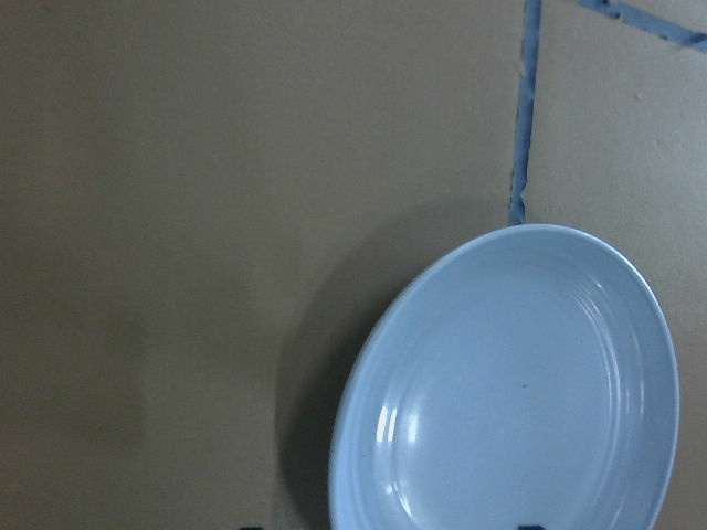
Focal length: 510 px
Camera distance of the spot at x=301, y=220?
approx. 8.1 inches

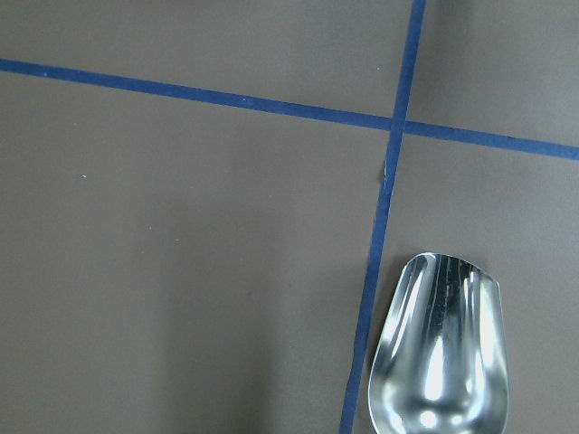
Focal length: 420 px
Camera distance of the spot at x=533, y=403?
approx. 12.7 inches

